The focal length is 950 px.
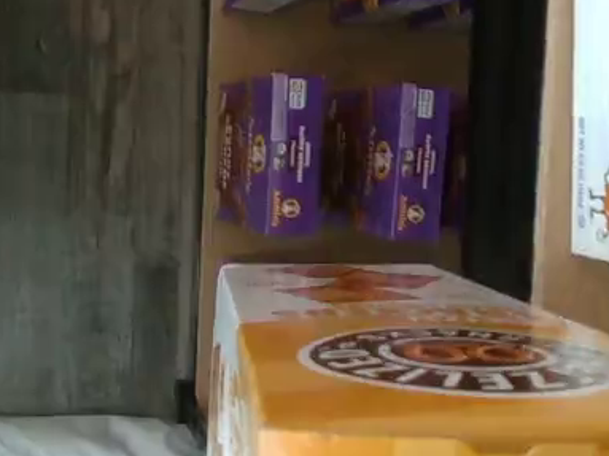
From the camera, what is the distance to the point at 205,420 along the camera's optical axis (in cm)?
101.1

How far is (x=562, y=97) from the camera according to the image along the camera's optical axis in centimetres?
37.0

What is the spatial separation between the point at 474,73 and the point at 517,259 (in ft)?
0.288

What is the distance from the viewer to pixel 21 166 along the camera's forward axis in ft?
3.309

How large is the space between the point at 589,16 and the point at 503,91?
5.7 cm

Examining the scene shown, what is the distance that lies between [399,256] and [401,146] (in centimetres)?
16.8

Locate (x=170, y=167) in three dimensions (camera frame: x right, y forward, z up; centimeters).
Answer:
(-14.8, 105.7, 6.7)

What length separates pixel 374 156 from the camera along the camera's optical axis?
887 millimetres

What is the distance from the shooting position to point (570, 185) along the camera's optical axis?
372 mm

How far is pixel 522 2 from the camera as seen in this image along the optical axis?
389 millimetres

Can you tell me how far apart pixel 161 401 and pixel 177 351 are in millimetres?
57

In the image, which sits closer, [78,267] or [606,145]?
[606,145]

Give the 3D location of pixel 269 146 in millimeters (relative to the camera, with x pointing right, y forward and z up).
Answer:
(-30, 808, 69)

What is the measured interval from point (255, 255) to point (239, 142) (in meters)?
0.158

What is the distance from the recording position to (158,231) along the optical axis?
41.65 inches

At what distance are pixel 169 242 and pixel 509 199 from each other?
2.316 ft

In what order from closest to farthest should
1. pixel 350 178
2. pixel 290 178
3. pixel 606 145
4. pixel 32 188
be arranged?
pixel 606 145 → pixel 290 178 → pixel 350 178 → pixel 32 188

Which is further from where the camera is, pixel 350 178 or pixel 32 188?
pixel 32 188

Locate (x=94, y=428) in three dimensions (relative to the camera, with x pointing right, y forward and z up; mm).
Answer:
(-221, 1014, -210)

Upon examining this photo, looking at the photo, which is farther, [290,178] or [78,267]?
[78,267]

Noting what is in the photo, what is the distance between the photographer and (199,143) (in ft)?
3.484

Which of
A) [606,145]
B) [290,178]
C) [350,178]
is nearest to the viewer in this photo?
[606,145]

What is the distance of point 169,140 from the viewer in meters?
1.054
